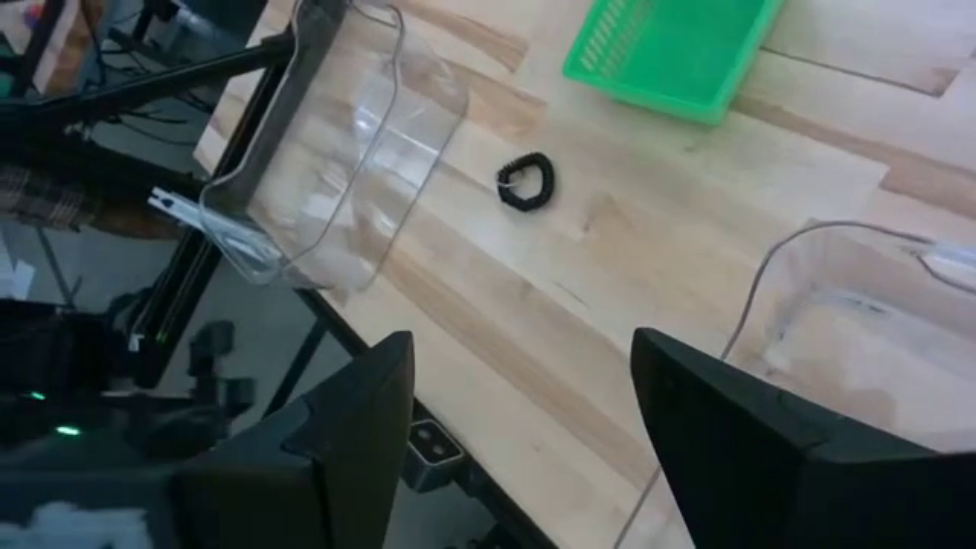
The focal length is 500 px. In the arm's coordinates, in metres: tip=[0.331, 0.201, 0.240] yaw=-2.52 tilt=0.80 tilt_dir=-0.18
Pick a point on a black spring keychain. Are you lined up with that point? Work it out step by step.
Black spring keychain: at (526, 205)
Going straight down, the gripper lands at: (734, 362)
Error right in the picture ≈ -0.141 m
Error up in the picture ≈ 0.124 m
Picture right, in the arm's axes = (cos(yaw), sin(yaw)) = (cos(-2.52), sin(-2.52)) = (-0.813, -0.582)
Picture up, in the arm's axes = (-sin(yaw), cos(yaw)) = (0.582, -0.813)
Move = error right * picture right + error up * picture up = -0.141 * (-0.813, -0.582) + 0.124 * (0.582, -0.813) = (0.187, -0.019) m
New position = tip + move = (0.331, 0.201) + (0.187, -0.019) = (0.518, 0.182) m
Distance to move = sqrt(0.187^2 + (-0.019)^2) = 0.188 m
Lined up (within 0.02 m)? 0.188 >= 0.02, so no
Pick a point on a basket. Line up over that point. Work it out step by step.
Basket: at (662, 52)
Going straight down, the gripper lands at: (734, 362)
Error right in the picture ≈ -0.029 m
Error up in the picture ≈ 0.222 m
Picture right, in the arm's axes = (cos(yaw), sin(yaw)) = (cos(-2.52), sin(-2.52)) = (-0.813, -0.582)
Picture up, in the arm's axes = (-sin(yaw), cos(yaw)) = (0.582, -0.813)
Move = error right * picture right + error up * picture up = -0.029 * (-0.813, -0.582) + 0.222 * (0.582, -0.813) = (0.153, -0.164) m
New position = tip + move = (0.331, 0.201) + (0.153, -0.164) = (0.484, 0.037) m
Distance to move = sqrt(0.153^2 + (-0.164)^2) = 0.224 m
Lined up before the move (within 0.02 m)? 0.224 >= 0.02, so no
